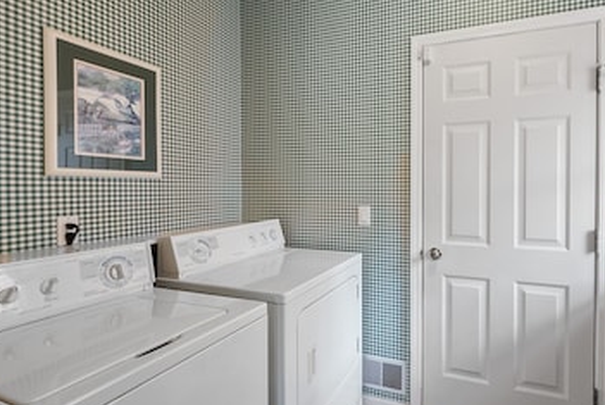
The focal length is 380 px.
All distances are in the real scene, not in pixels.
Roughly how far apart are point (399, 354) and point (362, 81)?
1.53m

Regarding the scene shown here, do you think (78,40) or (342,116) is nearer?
(78,40)

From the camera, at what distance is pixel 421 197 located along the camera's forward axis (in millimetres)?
1932

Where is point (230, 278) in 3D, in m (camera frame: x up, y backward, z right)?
(-0.30, -1.61, -0.25)

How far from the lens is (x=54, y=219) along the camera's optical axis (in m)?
1.68

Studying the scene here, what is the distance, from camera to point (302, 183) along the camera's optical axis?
91.4 inches

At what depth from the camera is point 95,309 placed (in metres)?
1.34

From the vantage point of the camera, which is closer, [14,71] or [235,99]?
[14,71]

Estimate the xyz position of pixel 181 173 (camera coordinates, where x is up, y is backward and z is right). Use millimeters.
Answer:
(162, -2175, -592)

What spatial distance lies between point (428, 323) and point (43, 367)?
1.61 m

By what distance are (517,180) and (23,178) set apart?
204cm

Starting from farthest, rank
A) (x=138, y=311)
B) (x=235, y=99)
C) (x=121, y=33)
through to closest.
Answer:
(x=235, y=99) > (x=121, y=33) > (x=138, y=311)

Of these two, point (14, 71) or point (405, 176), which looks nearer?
point (14, 71)

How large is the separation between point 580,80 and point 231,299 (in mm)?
1751

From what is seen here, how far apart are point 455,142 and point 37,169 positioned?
1.78 meters

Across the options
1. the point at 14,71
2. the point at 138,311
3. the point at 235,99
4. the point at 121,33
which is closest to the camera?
the point at 138,311

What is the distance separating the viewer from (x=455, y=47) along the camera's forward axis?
181 cm

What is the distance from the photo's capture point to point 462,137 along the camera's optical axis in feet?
5.92

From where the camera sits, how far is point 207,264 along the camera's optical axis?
5.77ft

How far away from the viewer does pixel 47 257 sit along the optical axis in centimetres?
133

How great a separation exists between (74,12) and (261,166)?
45.3 inches

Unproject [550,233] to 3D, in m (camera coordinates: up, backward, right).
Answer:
(-0.15, -1.61, 1.19)

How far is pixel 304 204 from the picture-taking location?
2.32 metres
